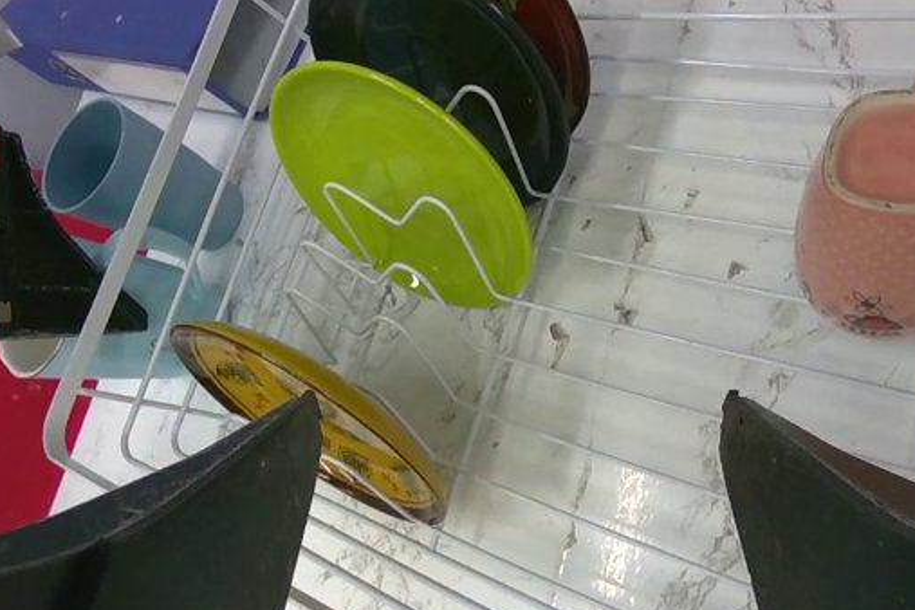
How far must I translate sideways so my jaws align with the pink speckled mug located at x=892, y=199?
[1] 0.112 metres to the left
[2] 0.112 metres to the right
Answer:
[2]
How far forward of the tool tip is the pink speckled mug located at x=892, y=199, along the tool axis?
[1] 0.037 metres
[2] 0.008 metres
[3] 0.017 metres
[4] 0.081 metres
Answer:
[4]
